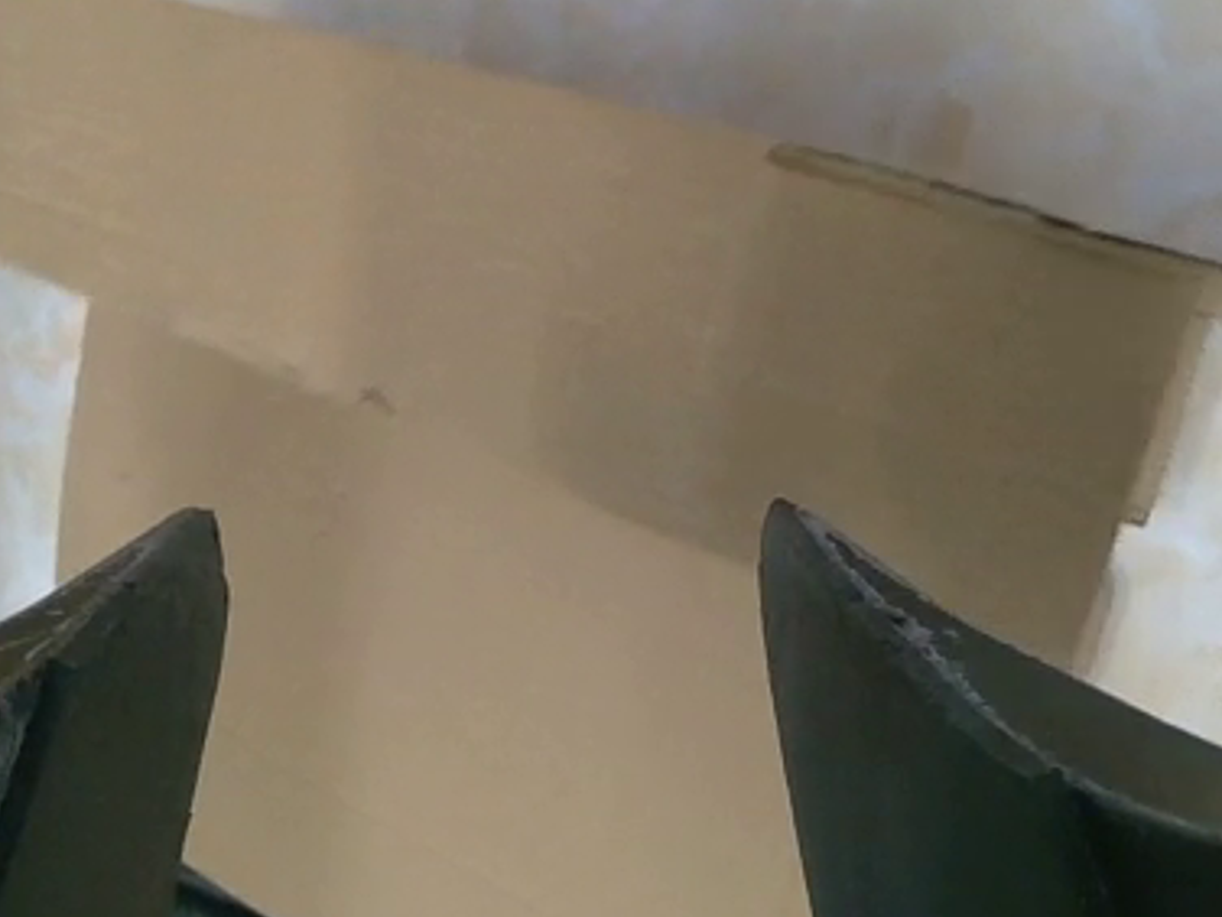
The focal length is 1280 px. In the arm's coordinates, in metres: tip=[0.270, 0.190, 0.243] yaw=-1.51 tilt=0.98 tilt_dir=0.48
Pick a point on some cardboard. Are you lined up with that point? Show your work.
Cardboard: at (563, 349)
Spot straight below the gripper: (653, 493)
Gap right in the picture ≈ -0.015 m
Gap up in the picture ≈ 0.021 m
Picture right, in the arm's axes = (cos(yaw), sin(yaw)) = (cos(-1.51), sin(-1.51)) = (0.061, -0.998)
Picture up, in the arm's axes = (-sin(yaw), cos(yaw)) = (0.998, 0.061)
Move = gap right × picture right + gap up × picture up = -0.015 × (0.061, -0.998) + 0.021 × (0.998, 0.061) = (0.020, 0.016) m
Target = tip + move = (0.270, 0.190) + (0.020, 0.016) = (0.290, 0.206) m
Length of the move = √(0.020² + 0.016²) = 0.026 m
Lined up (within 0.02 m)? 0.026 ≥ 0.02, so no
